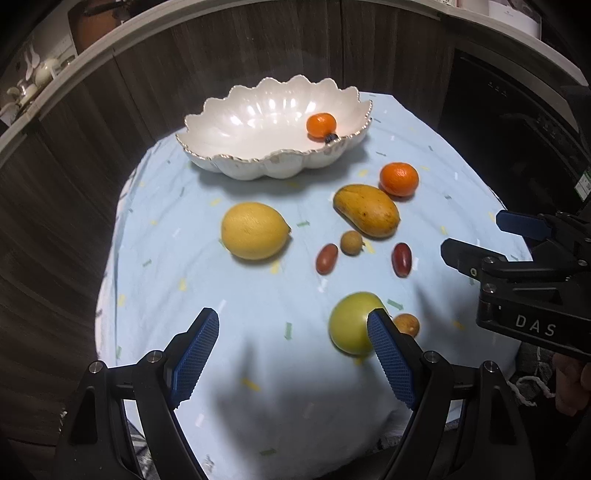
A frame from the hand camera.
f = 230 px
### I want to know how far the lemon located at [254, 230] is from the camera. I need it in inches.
approximately 7.5in

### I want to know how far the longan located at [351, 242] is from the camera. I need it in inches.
approximately 8.1in

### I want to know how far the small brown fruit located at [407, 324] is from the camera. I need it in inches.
approximately 6.0in

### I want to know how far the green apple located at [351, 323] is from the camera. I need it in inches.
approximately 5.7in

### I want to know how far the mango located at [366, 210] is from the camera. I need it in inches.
approximately 8.1in

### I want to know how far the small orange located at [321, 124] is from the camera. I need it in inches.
approximately 11.3in

